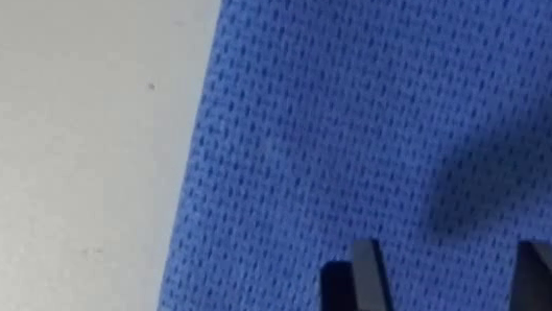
<question>Work out how far the blue cloth near (446, 16) is from the spot at pixel (15, 17). Roughly is fine.</question>
<answer>about 107 millimetres</answer>
<question>Q: distance between the spot at pixel (504, 253) and the spot at pixel (510, 91)? Roughly is fine.</question>
<answer>about 43 millimetres</answer>
<question>Give the depth of the blue cloth near (446, 16) relative to the camera. Roughly is fine.</question>
<answer>about 185 millimetres</answer>
<question>I'd like the distance from the camera to the spot at pixel (278, 64). Roughly is fine.</question>
<answer>about 186 millimetres</answer>
<question>Is the spot at pixel (459, 150) at less than 100 millimetres from the camera?</question>
<answer>no</answer>
<question>Taking 300 millimetres as the threshold, is the spot at pixel (504, 253) beyond it from the camera?</question>
<answer>no</answer>
<question>The spot at pixel (385, 48) is how far from the camera? Roughly is fine.</question>
<answer>about 187 millimetres</answer>
<question>I'm wondering how far the spot at pixel (278, 64) is from the spot at pixel (459, 150). Roughly is fine.</question>
<answer>about 50 millimetres</answer>
